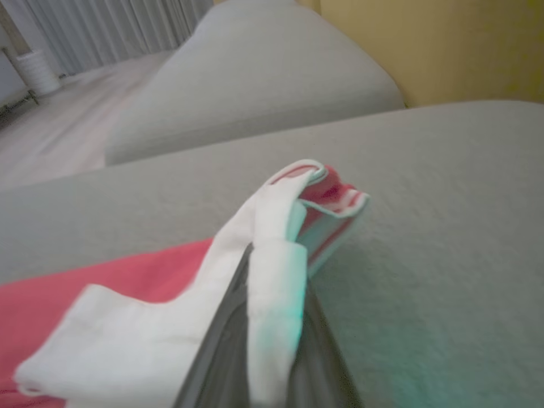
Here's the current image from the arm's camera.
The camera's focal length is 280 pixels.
So how far away from us is the spot at x=409, y=74 in this picture? [metres] Roughly is fine. 0.5 m
Next: the spot at x=130, y=55 or the spot at x=29, y=87, which is closer to the camera? the spot at x=29, y=87
Estimate depth: the spot at x=393, y=59. [metres] Roughly is fine. 0.6 m
